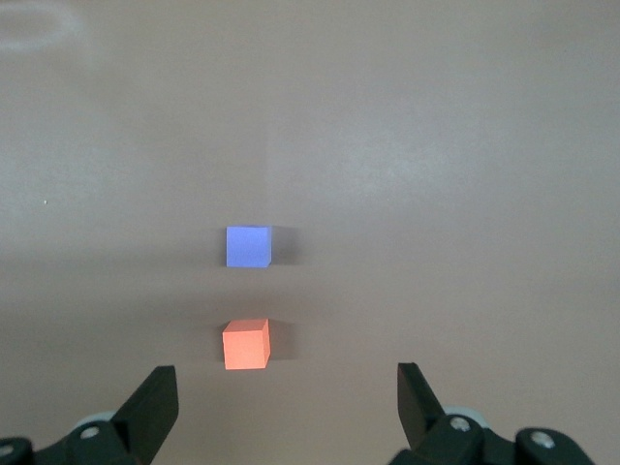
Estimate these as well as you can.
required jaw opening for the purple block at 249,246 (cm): 6.7
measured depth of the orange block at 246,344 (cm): 57.2
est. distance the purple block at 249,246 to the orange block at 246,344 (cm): 15.2
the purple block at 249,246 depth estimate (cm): 55.3
